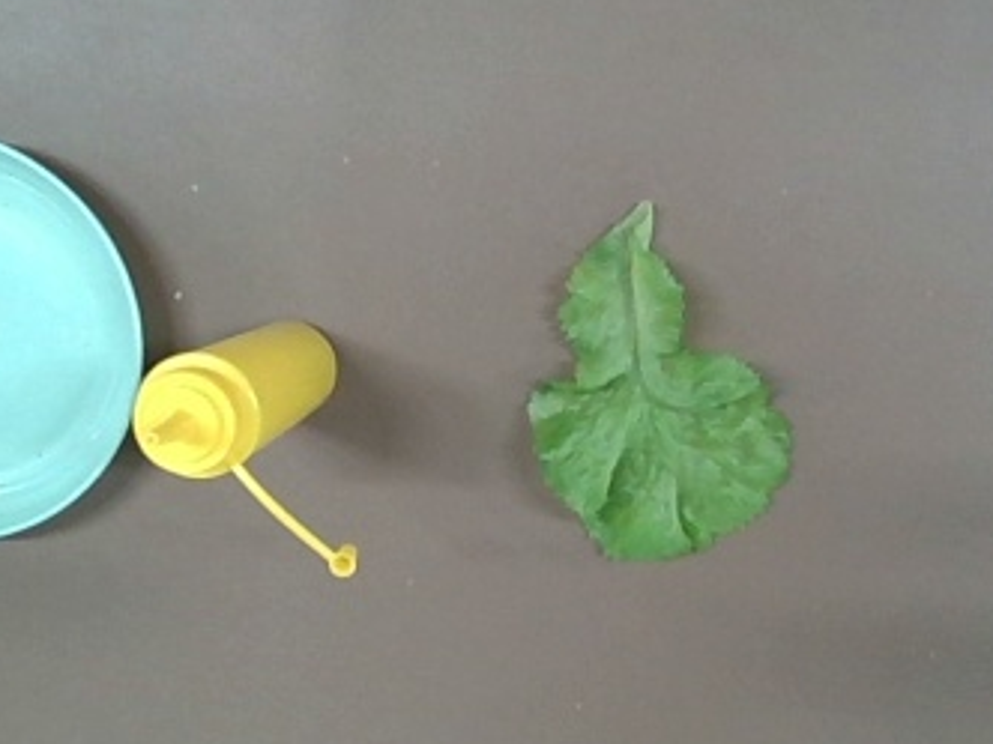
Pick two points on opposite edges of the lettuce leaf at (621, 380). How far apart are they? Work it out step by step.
Real span ≈ 14.2 cm
Opposite edges: (566, 293), (722, 537)
Apparent span = √((722 - 566)² + (537 - 293)²) = 290 px
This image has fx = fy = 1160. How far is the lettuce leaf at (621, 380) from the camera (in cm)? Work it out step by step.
Distance from the camera = focal length × real span / apparent span = 1160 × 14.2 / 290 = 56.8 cm
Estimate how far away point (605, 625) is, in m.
0.585
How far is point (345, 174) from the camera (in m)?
0.552
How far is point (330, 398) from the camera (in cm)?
57.0
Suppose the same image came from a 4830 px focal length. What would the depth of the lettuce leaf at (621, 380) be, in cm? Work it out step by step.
Distance from the camera = focal length × real span / apparent span = 4830 × 14.2 / 290 = 236.5 cm
